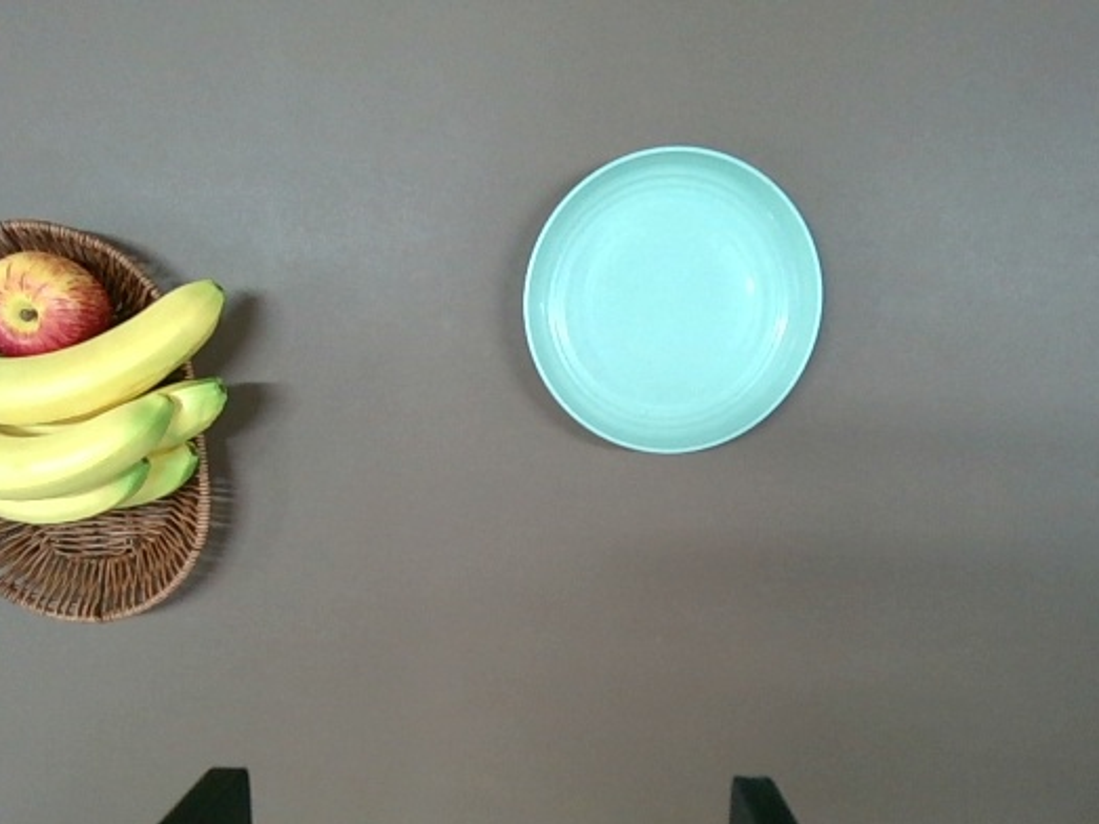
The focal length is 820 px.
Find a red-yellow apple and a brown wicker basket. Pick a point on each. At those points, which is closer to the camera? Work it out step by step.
Red-yellow apple: pixel (36, 301), depth ≈ 50.4 cm
Brown wicker basket: pixel (72, 570), depth ≈ 60.5 cm
Depths: 50.4 < 60.5
Closer to the camera: red-yellow apple
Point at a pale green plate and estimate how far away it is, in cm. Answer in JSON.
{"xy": [673, 297], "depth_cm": 55.8}
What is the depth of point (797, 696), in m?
0.636
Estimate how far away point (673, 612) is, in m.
0.620
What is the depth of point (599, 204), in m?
0.540
